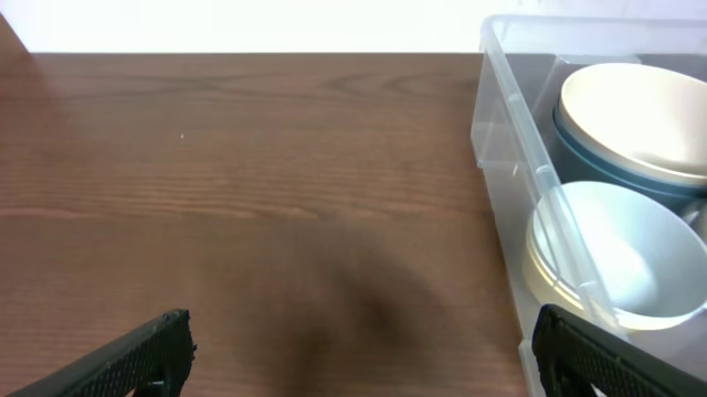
1. Find the depth of the point at (443,285). I need it in centimetres. Answer in JSON.
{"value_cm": 32.1}
2. how far away is the point at (360,303) from the point at (338,344)
I need it in centimetres. Answer in JSON.
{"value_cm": 3.9}
3. Measure how far the point at (398,97) and the point at (410,24) are from each other. I need it in centimetres. Answer in JSON.
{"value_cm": 15.5}
4. The point at (398,97) — depth? I need it in centimetres. Answer in JSON.
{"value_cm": 51.6}
5. How much farther than the point at (597,289) is the point at (410,24) from the camera? I need it in centimetres. Answer in JSON.
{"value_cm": 41.2}
6. what is distance of the point at (360,303) to the camera
I need it in centimetres. Answer in JSON.
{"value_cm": 30.8}
7. Estimate the camera's range to the point at (338,344). I need it in centimetres. Answer in JSON.
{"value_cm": 28.5}
